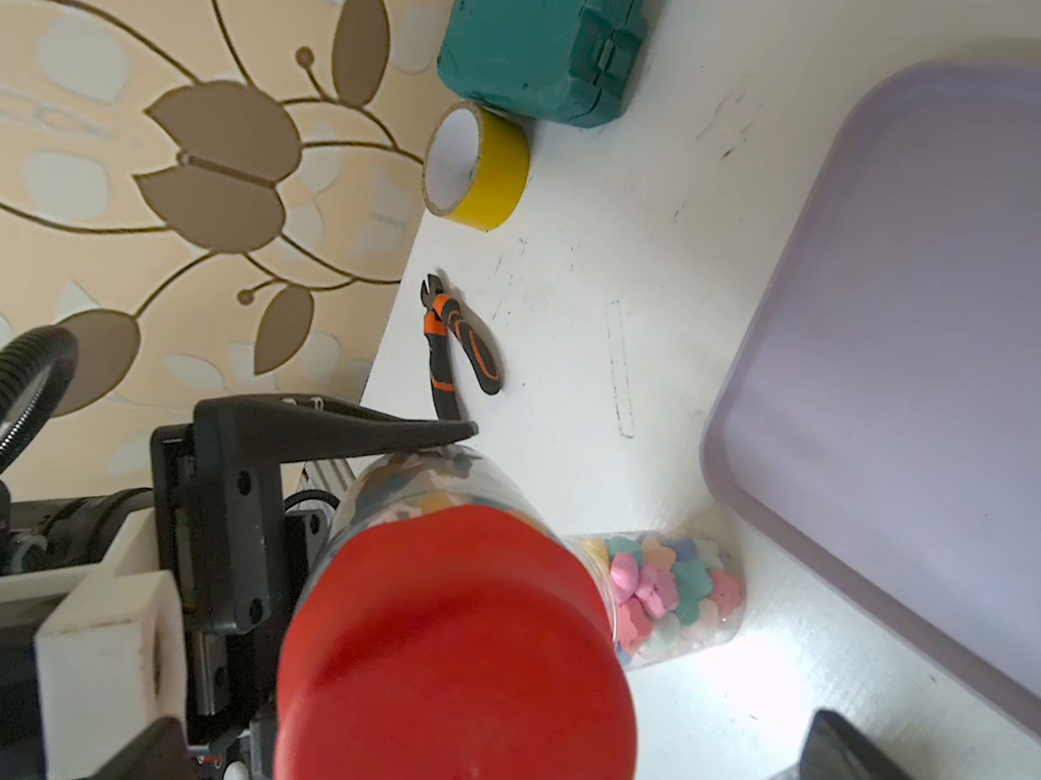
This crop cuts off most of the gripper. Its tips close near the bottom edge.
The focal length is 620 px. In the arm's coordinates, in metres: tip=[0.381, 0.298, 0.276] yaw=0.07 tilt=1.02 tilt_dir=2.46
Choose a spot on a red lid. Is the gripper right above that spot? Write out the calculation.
Red lid: at (455, 769)
Going straight down, the gripper lands at: (528, 741)
Offset right in the image ≈ -0.009 m
Offset up in the image ≈ -0.004 m
Image right, in the arm's axes = (cos(yaw), sin(yaw)) = (cos(0.07), sin(0.07)) = (0.998, 0.070)
Image up, in the arm's axes = (-sin(yaw), cos(yaw)) = (-0.070, 0.998)
Move = offset right × image right + offset up × image up = -0.009 × (0.998, 0.070) + (-0.004) × (-0.070, 0.998) = (-0.009, -0.005) m
Target = tip + move = (0.381, 0.298) + (-0.009, -0.005) = (0.372, 0.293) m
Length of the move = √((-0.009)² + (-0.005)²) = 0.010 m
Lined up (within 0.02 m)? 0.010 < 0.02, so yes
